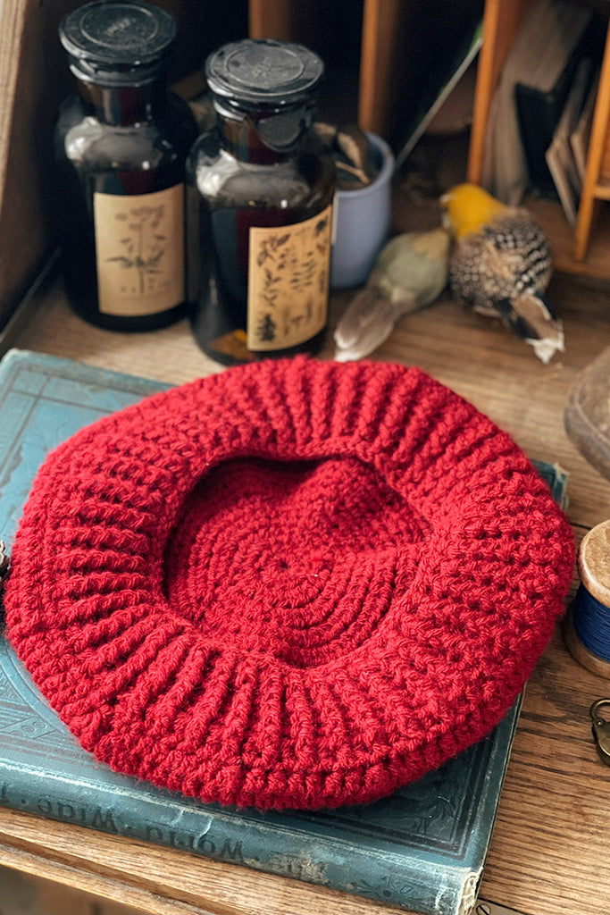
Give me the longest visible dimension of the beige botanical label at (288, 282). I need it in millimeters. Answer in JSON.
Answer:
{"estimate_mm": 63}
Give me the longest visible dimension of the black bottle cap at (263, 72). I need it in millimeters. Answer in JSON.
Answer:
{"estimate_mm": 52}
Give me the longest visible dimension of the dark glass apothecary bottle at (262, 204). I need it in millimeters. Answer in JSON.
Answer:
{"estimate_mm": 145}
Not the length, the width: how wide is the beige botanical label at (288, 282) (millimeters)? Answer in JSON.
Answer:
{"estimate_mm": 39}
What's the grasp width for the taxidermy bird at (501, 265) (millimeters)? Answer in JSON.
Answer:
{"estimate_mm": 55}
